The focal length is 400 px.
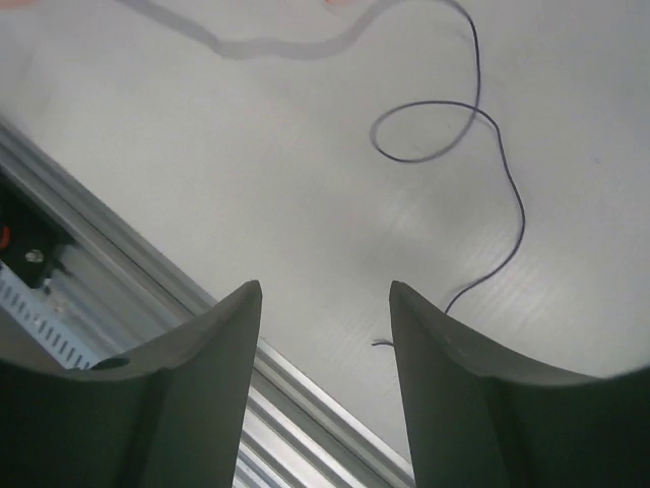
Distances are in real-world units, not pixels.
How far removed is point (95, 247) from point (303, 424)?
0.835ft

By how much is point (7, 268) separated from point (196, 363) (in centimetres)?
45.4

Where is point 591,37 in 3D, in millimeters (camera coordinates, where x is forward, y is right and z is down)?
(258, 175, -140)

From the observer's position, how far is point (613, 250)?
0.864 ft

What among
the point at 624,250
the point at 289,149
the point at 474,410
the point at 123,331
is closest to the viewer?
the point at 474,410

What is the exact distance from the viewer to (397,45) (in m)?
0.292

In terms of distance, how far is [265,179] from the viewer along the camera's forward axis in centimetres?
32.7

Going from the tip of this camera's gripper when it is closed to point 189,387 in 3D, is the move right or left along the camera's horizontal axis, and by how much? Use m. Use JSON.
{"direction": "left", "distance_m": 0.024}

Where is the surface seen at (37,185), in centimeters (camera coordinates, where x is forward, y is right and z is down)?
(39.2, -28.9, -6.4)

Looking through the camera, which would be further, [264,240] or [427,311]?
[264,240]

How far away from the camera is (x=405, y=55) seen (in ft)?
0.955

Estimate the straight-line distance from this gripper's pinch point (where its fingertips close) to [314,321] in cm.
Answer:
18.1

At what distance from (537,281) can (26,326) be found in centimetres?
48.4

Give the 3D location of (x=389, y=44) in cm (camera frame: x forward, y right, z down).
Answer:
(29.4, 4.7, -15.3)

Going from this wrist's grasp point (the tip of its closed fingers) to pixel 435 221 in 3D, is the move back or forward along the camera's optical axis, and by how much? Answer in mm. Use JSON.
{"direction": "forward", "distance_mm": 144}

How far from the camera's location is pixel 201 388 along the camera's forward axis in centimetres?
8.2

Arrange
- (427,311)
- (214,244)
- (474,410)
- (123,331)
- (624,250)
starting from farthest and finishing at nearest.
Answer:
(123,331) → (214,244) → (624,250) → (427,311) → (474,410)

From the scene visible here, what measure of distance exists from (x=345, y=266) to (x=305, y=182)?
7.5cm

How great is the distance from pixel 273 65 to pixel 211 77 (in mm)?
57

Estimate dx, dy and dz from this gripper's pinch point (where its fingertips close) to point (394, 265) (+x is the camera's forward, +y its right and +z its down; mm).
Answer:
(154, 54, -5)

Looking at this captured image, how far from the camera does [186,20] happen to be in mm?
337

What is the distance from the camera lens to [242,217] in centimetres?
33.5

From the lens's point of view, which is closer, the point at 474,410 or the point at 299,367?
the point at 474,410

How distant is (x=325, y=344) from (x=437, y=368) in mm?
241

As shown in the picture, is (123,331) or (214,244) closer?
(214,244)

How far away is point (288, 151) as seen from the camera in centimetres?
32.0

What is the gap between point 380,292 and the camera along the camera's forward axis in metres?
0.309
